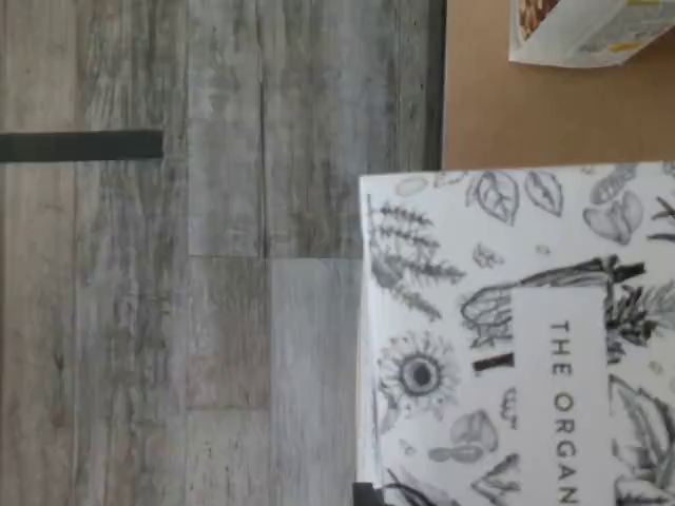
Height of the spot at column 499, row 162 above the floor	3.0 inches.
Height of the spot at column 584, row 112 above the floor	3.0 inches.
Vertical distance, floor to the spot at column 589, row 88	3.0 inches.
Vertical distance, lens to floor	15.9 inches.
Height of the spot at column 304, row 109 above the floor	0.0 inches.
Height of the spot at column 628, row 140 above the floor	3.0 inches.
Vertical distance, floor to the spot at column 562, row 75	3.0 inches.
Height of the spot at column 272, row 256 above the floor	0.0 inches.
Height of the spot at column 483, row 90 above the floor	2.9 inches.
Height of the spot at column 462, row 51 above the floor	2.9 inches.
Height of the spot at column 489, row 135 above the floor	2.9 inches.
